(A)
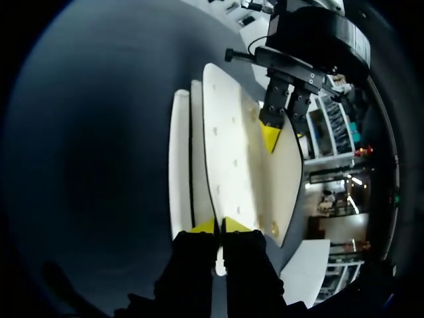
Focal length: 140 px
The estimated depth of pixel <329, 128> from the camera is 176.7 cm.
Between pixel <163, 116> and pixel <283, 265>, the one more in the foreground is pixel <163, 116>.
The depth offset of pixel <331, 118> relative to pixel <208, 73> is 161.7 cm.
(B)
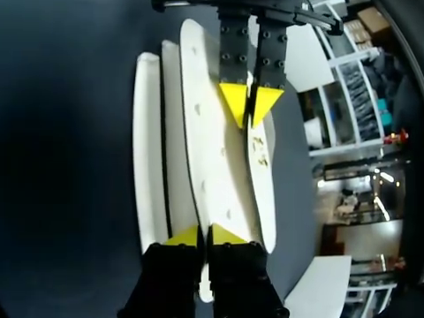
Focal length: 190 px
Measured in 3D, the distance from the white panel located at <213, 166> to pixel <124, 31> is 15.7 cm.
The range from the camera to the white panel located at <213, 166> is 12.7 cm.
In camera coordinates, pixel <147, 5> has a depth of 16.1 cm.
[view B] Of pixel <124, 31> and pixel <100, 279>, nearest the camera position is pixel <100, 279>.
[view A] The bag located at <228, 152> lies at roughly 13.5 cm from the camera.
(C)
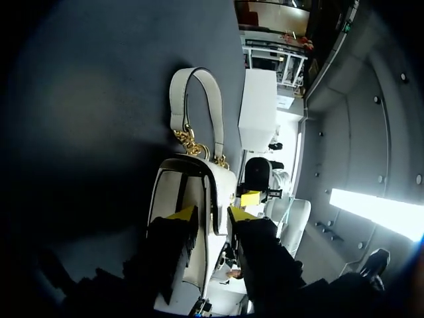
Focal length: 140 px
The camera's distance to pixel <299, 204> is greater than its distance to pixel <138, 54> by 34.8 cm.
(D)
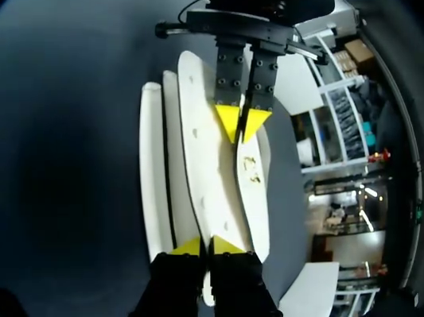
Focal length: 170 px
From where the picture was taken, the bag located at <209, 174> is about 12.3 cm away.
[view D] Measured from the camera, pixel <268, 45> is 10.9 cm away.
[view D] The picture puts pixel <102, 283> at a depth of 8.3 cm.
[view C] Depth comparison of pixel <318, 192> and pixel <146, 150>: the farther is pixel <318, 192>.
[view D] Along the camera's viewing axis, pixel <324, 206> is 322.6 cm out.
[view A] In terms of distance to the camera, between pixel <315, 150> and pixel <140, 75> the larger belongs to pixel <315, 150>.
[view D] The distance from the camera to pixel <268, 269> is 26.7 cm.
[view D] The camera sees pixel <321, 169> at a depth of 189.9 cm.
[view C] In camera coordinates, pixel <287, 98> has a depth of 374.2 cm.
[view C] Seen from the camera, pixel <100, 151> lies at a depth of 6.2 cm.
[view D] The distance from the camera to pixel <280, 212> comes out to 34.2 cm.
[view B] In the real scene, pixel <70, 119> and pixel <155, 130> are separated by 7.0 cm, point to point.
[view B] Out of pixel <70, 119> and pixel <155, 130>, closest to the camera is pixel <70, 119>.
